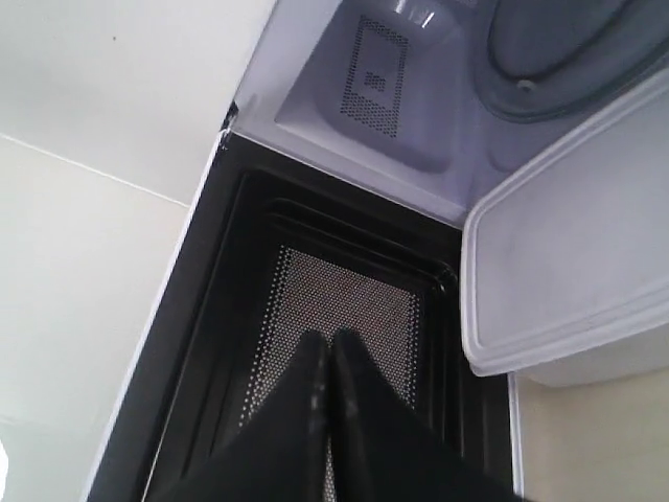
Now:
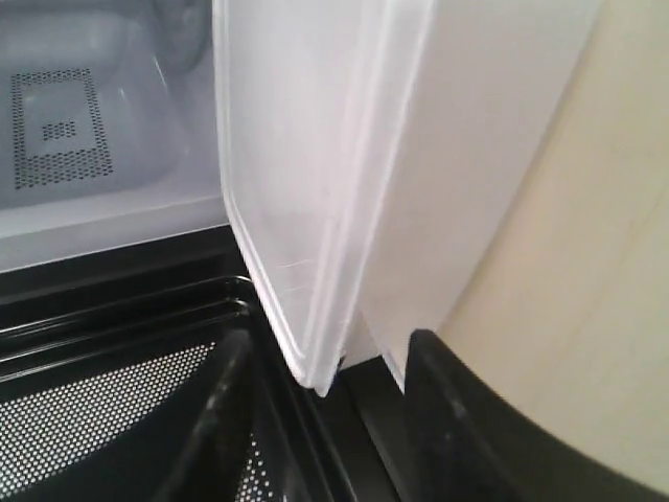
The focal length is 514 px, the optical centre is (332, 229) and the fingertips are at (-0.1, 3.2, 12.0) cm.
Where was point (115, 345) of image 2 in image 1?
[371, 261]
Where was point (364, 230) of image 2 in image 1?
[602, 337]
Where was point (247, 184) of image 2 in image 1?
[500, 230]
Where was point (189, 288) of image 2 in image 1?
[421, 256]
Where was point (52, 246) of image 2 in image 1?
[352, 173]
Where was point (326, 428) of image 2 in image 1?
[462, 388]
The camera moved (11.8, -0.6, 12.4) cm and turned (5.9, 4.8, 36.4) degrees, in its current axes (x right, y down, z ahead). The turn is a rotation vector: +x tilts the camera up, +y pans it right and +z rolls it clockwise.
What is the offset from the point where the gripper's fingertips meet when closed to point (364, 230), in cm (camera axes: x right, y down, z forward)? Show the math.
Match in image 1: (602, 337)
Lens distortion: small
Without the rotation = (602, 337) rotated by (-5.9, -4.8, -36.4) degrees = (580, 220)
Disparity in x = 580 - 364 = 216 px
Pixels from centre = 580 - 332 = 248 px
Depth = (focal length * move right - pixels from centre * move ahead) / disparity = (514 * 11.8 - 248 * 12.4) / 216 = (6065.2 - 3075.2) / 216 = 2990 / 216 = 13.8 cm
Right of the camera = (x - centre x) * depth / focal length = (364 - 332) * 13.8 / 514 = 0.9 cm
Down from the camera = (y - centre y) * depth / focal length = (230 - 229) * 13.8 / 514 = 0.0 cm
From the fingertips = (right, down, depth) - fingertips = (0.9, 0.0, 13.8) - (-0.1, 3.2, 12.0) = (1.0, -3.2, 1.8) cm
Would closing now pinch that exact spot? no
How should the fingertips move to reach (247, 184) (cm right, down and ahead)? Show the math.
Match in image 1: (500, 230)
Lens distortion: small
Without the rotation = (500, 230) rotated by (-5.9, -4.8, -36.4) degrees = (440, 195)
Disparity in x = 440 - 247 = 193 px
Pixels from centre = 440 - 332 = 108 px
Depth = (focal length * move right - pixels from centre * move ahead) / disparity = (514 * 11.8 - 108 * 12.4) / 193 = (6065.2 - 1339.2) / 193 = 4726 / 193 = 24.5 cm
Right of the camera = (x - centre x) * depth / focal length = (247 - 332) * 24.5 / 514 = -4.1 cm
Down from the camera = (y - centre y) * depth / focal length = (184 - 229) * 24.5 / 514 = -2.1 cm
From the fingertips = (right, down, depth) - fingertips = (-4.1, -2.1, 24.5) - (-0.1, 3.2, 12.0) = (-4.0, -5.3, 12.5) cm
Would closing now pinch that exact spot? no
